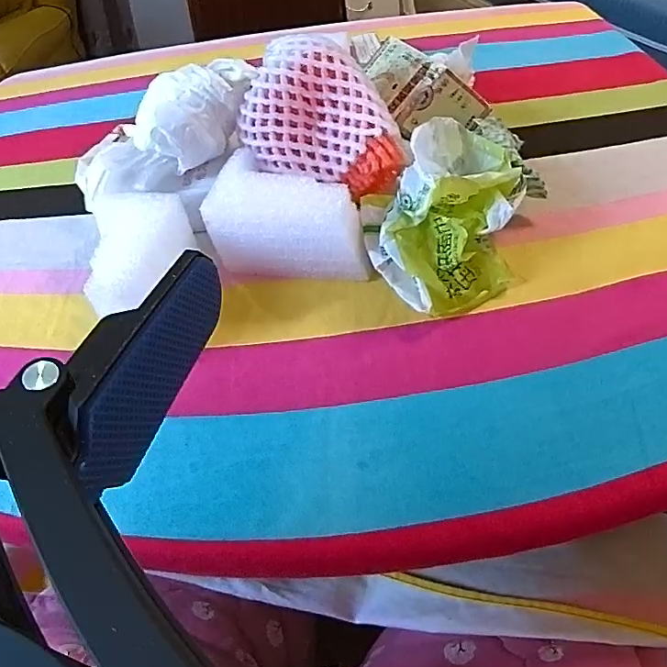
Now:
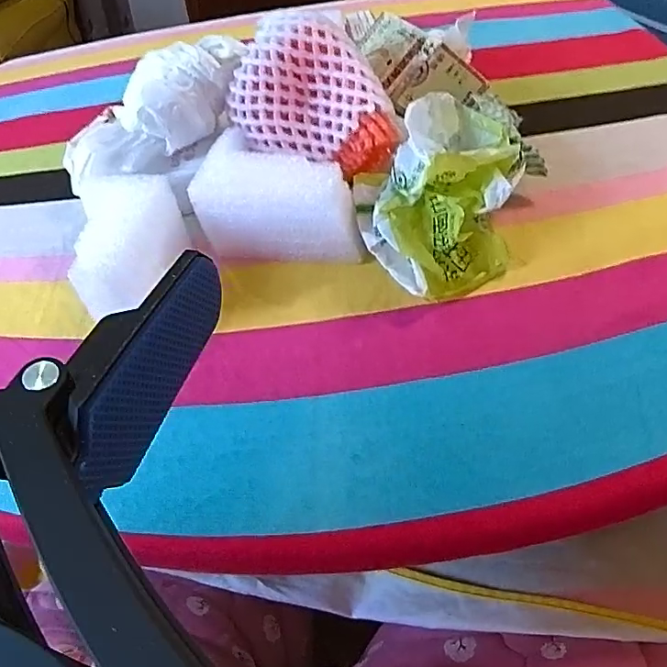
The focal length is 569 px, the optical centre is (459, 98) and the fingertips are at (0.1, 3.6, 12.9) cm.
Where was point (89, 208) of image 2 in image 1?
[102, 225]
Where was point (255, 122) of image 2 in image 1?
[265, 144]
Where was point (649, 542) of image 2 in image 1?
[646, 549]
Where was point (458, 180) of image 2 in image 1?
[461, 202]
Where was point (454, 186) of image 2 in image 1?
[458, 208]
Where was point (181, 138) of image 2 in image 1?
[193, 158]
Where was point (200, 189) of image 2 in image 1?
[213, 209]
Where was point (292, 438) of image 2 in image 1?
[302, 447]
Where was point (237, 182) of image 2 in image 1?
[248, 202]
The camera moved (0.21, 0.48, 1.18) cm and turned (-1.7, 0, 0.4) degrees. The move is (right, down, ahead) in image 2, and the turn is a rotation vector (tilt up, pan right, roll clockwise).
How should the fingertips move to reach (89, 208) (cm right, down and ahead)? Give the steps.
In image 1: (102, 225)
Lens distortion: too large to triangulate
Estimated depth ≈ 26.3 cm
Right of the camera ≈ -20.6 cm
Down from the camera ≈ 6.2 cm
Offset = (right, down, depth) − fingertips = (-20.6, 6.2, 26.3) − (0.1, 3.6, 12.9) = (-20.7, 2.6, 13.4) cm
Would the fingertips close on that exact spot? no
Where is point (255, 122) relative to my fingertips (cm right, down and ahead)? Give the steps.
In image 1: (265, 144)
Lens distortion: small
Corrected for the turn = (265, 144) rotated by (1.7, 0, -0.4) degrees = (266, 128)
Shift in x = 266 − 255 = 11 px
Pixels from centre = 266 − 459 = -193 px
Depth = (focal length × move right − pixels from centre × move ahead) ÷ shift = (569 × 0.21 − (-193) × 1.18) ÷ 11 = (119.49 − (-227.74)) ÷ 11 = 347.23 ÷ 11 = 31.6 cm
Right of the camera ≈ -11.8 cm
Down from the camera ≈ 1.4 cm
Offset = (right, down, depth) − fingertips = (-11.8, 1.4, 31.6) − (0.1, 3.6, 12.9) = (-11.9, -2.2, 18.7) cm
Would the fingertips close on that exact spot? no
